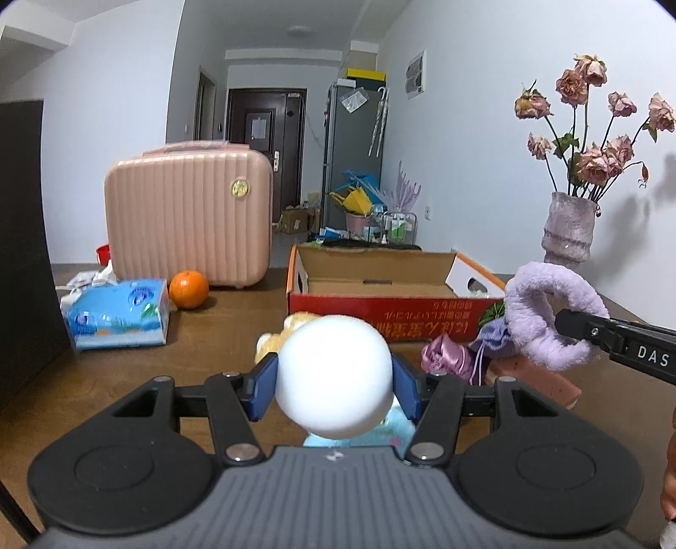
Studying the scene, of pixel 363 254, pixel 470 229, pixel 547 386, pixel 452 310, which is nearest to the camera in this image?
pixel 547 386

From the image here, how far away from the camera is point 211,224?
1.579ft

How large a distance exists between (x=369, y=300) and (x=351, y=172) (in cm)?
254.1

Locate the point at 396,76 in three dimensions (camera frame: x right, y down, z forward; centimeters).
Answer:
(54.9, -189.3, 241.6)

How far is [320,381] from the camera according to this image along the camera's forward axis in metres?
0.122

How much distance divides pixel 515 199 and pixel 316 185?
3.922 meters

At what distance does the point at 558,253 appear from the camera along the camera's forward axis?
0.604 metres

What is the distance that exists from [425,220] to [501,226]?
32.53 inches

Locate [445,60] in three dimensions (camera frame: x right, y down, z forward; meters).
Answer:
(0.676, -1.381, 1.519)

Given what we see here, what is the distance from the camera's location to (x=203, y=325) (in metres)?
0.415

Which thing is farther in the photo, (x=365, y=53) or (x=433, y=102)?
(x=365, y=53)

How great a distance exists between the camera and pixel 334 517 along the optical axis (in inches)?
1.64

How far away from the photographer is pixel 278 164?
4.491 metres

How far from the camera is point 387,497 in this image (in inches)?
1.82

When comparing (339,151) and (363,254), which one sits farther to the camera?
(339,151)

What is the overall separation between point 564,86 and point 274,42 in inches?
169.40

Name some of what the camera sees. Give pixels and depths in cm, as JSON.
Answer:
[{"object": "pink satin pouch", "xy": [448, 357], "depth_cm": 29.0}, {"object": "tissue pack", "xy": [118, 315], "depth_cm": 32.1}, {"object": "purple drawstring bag", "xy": [494, 333], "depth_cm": 29.2}, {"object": "white foam block", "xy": [333, 376], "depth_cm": 12.2}, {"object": "pink case", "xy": [190, 215], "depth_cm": 46.9}]

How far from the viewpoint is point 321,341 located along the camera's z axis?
0.131m
